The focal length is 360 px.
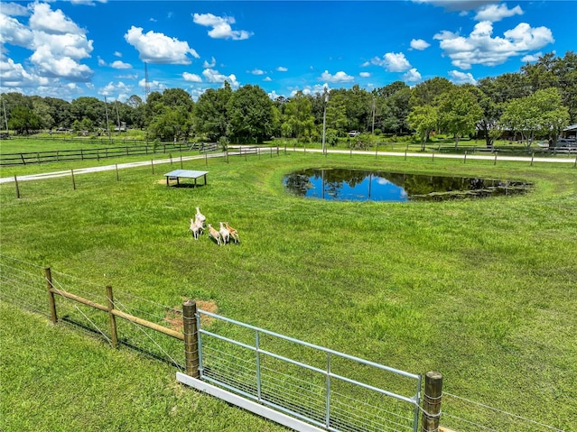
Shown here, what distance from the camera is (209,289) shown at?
7514mm

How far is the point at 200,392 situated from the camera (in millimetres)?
4709

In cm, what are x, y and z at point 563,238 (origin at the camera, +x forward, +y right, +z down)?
(1069, 818, 67)

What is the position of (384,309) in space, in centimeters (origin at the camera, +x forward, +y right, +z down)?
(663, 176, 173)

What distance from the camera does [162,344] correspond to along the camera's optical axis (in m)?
5.68

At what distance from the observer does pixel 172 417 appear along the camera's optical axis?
4.32 m

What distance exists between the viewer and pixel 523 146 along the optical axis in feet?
156

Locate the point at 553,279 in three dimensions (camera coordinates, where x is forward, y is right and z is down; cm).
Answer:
(798, 589, 140)

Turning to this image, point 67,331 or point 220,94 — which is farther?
point 220,94

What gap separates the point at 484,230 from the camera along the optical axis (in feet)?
37.7

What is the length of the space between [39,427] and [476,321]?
6.52 metres

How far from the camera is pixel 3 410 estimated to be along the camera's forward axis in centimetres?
440

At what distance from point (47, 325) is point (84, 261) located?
3003mm

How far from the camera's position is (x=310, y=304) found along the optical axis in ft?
22.6

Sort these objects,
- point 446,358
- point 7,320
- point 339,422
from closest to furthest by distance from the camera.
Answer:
1. point 339,422
2. point 446,358
3. point 7,320

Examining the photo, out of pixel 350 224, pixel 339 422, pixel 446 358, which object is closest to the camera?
pixel 339 422

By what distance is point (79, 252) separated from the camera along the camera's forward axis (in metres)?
9.51

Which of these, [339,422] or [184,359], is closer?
[339,422]

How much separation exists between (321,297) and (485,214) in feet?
31.7

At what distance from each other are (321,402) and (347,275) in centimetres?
396

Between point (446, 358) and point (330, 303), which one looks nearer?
point (446, 358)

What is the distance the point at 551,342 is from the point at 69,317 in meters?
8.15

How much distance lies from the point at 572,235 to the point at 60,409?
43.5 feet
